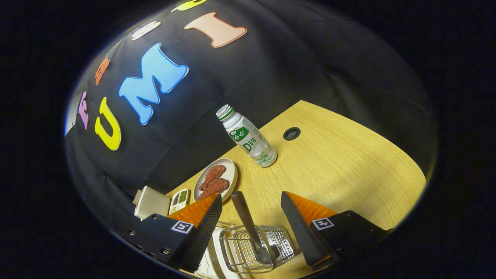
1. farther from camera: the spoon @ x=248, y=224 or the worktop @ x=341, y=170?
The worktop.
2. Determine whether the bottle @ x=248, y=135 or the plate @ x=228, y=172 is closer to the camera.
The bottle.
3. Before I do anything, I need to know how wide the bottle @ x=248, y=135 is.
2.4 in.
